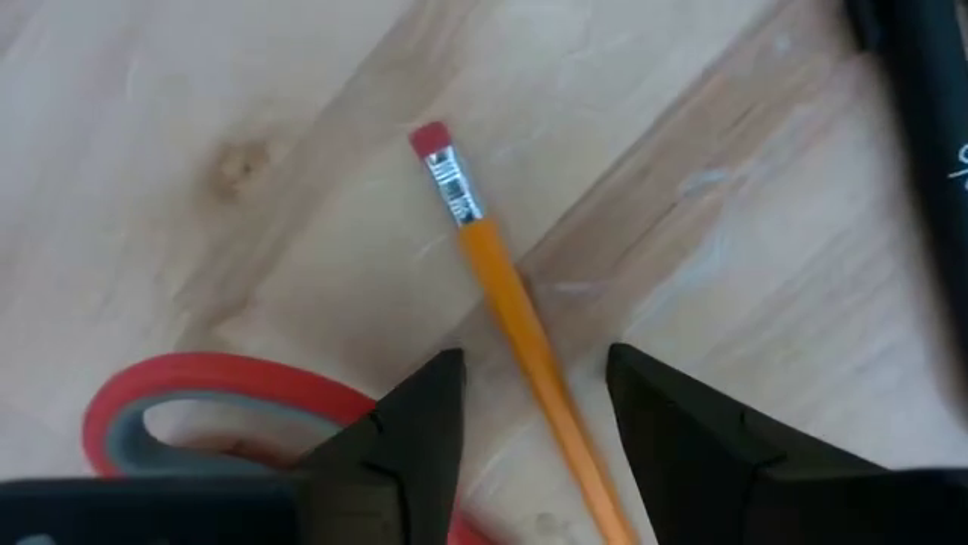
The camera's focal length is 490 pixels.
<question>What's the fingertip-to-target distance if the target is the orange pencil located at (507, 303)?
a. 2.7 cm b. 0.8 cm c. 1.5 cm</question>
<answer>a. 2.7 cm</answer>
